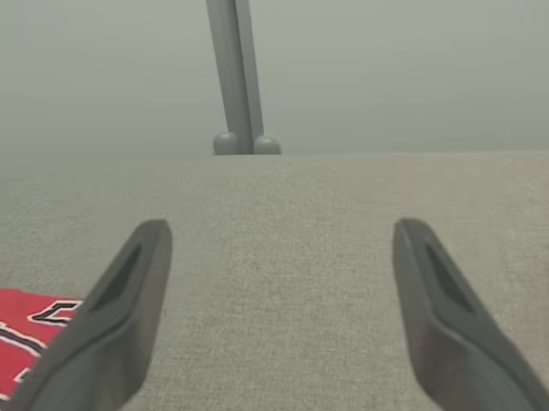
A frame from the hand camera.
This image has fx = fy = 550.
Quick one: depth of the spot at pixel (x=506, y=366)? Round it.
0.08 m

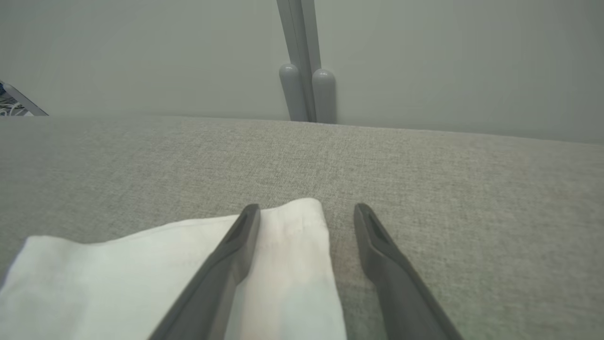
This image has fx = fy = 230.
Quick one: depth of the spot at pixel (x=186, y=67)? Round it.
0.48 m

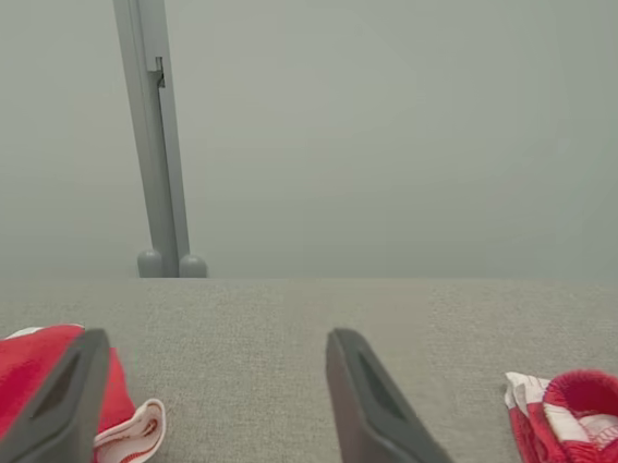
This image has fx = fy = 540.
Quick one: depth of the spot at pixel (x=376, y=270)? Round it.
0.76 m

